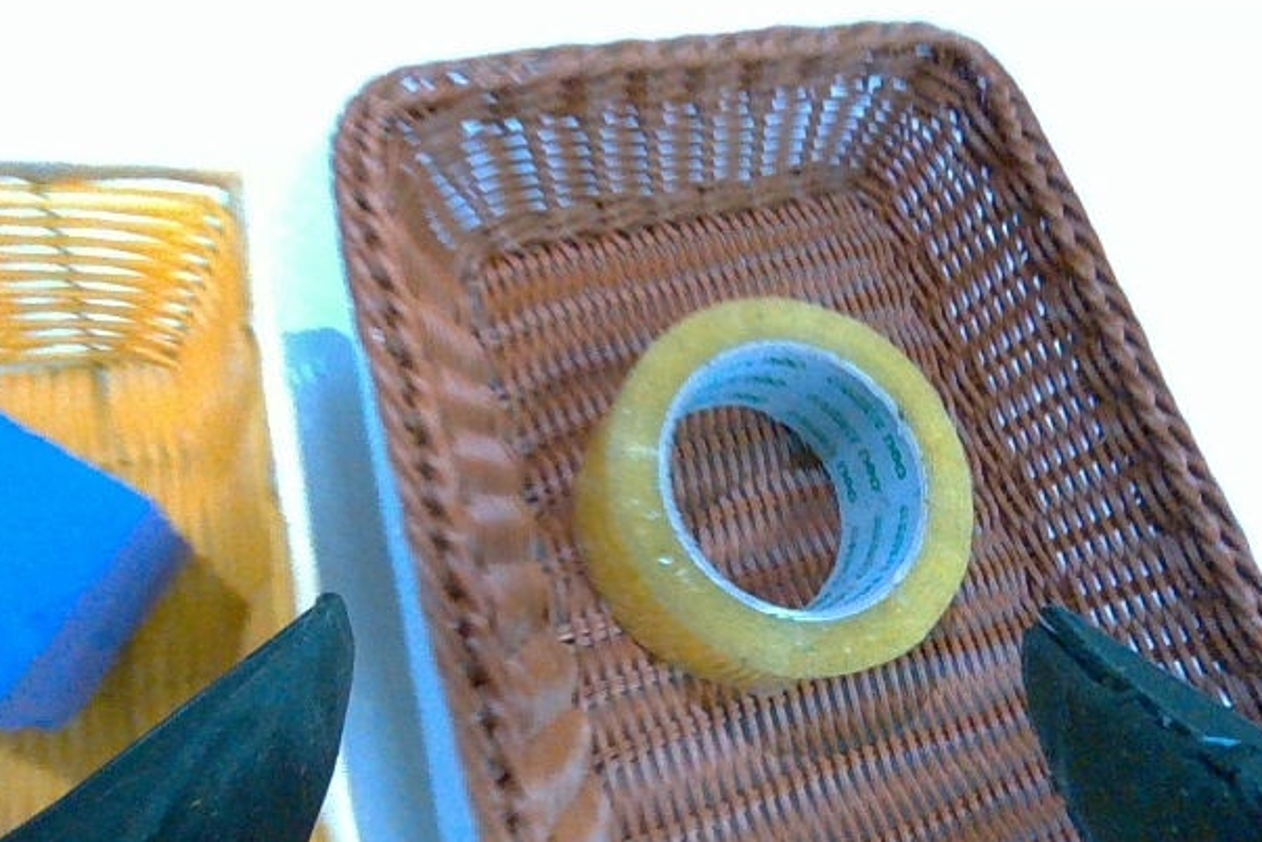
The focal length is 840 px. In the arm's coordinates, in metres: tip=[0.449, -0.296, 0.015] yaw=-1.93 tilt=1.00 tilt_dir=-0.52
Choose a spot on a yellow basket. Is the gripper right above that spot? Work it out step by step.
Yellow basket: pixel (91, 287)
Going straight down, the gripper lands at: (523, 742)
Offset right in the image ~ -0.131 m
Offset up in the image ~ 0.125 m
Image right, in the arm's axes = (cos(yaw), sin(yaw)) = (cos(-1.93), sin(-1.93)) = (-0.352, -0.936)
Image up, in the arm's axes = (-sin(yaw), cos(yaw)) = (0.936, -0.352)
Move = offset right * image right + offset up * image up = -0.131 * (-0.352, -0.936) + 0.125 * (0.936, -0.352) = (0.163, 0.079) m
Goal = tip + move = (0.449, -0.296) + (0.163, 0.079) = (0.612, -0.217) m
Distance to move = sqrt(0.163**2 + 0.079**2) = 0.181 m
Lined up (within 0.02 m)? 0.181 >= 0.02, so no
